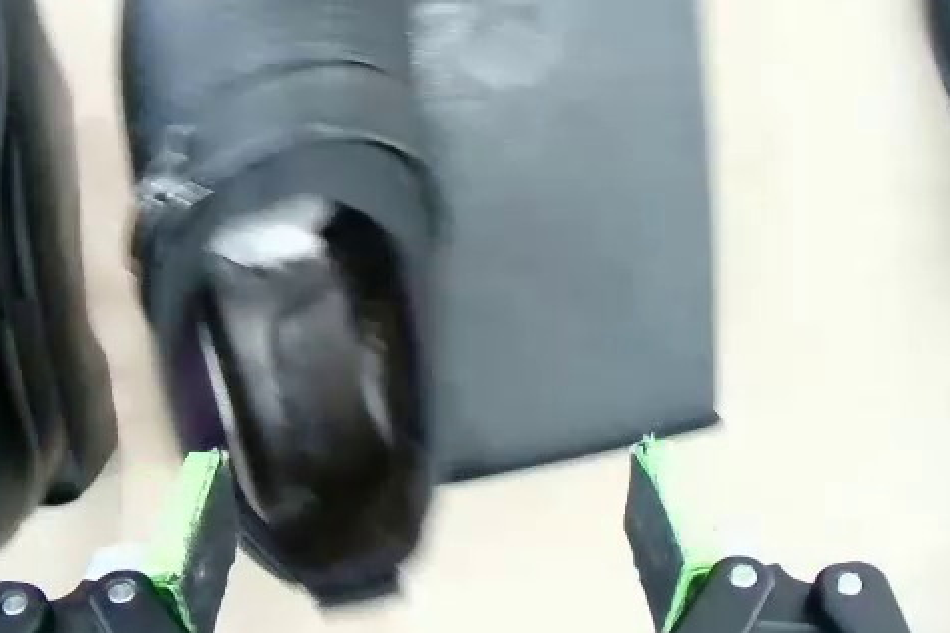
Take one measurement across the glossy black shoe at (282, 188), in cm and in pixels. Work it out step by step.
Real size ≈ 7.2 cm
Opposite edges: (136, 197), (433, 180)
Size in pixels = √((433 - 136)² + (197 - 180)²) = 297 px
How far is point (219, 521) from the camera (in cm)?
12.2
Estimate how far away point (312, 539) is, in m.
0.204
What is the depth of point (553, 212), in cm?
26.0
